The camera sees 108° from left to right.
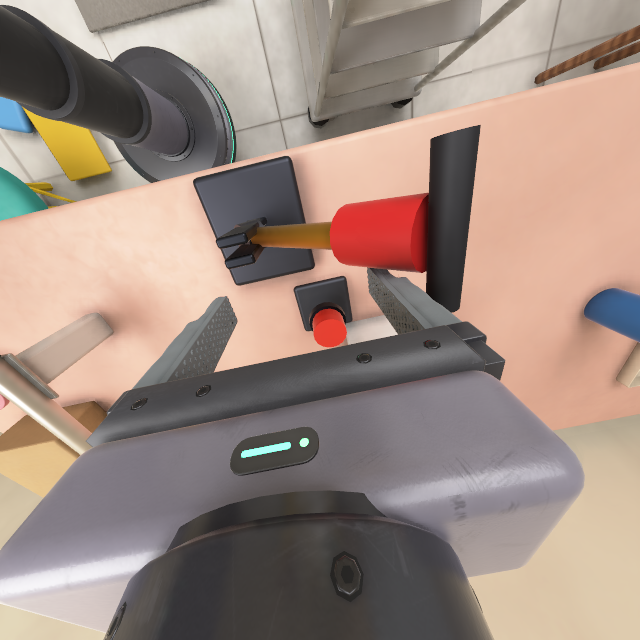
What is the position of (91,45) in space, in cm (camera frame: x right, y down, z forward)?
(-88.3, -106.1, 88.6)

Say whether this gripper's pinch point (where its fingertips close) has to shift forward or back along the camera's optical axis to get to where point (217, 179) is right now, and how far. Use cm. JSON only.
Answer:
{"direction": "forward", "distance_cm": 12.4}

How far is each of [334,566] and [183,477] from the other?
0.036 m

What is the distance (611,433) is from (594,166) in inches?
37.15

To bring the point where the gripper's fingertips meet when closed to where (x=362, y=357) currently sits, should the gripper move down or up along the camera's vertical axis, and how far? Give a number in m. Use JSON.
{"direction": "down", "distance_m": 0.032}

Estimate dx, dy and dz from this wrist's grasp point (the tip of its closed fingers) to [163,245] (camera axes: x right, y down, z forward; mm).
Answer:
(-238, -100, 188)

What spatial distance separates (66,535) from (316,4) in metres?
0.934

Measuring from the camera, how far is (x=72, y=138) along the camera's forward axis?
96.6cm

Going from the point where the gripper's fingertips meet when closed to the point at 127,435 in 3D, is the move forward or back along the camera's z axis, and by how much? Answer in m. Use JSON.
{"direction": "back", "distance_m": 0.121}

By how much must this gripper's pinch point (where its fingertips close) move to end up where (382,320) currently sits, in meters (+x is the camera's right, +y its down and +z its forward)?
(0.138, 0.021, 0.264)

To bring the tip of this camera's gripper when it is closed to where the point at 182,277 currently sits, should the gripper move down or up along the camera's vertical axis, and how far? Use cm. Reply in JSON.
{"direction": "up", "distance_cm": 5.4}

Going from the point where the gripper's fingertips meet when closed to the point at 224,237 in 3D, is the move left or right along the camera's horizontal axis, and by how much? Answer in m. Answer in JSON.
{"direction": "left", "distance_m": 0.072}

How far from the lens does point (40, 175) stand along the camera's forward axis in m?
1.070

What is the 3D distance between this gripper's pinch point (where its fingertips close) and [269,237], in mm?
92

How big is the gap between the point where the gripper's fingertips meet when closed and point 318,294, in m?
0.241

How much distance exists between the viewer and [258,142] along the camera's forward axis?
106.9 cm

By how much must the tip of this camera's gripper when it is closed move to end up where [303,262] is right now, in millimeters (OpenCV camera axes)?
(-11, -73, 188)

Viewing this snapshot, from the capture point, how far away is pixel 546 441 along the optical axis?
0.133 ft

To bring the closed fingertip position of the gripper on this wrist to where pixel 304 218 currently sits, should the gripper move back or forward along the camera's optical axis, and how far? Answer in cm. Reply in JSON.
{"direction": "forward", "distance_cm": 15.9}

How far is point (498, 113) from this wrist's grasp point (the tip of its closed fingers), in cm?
39.9
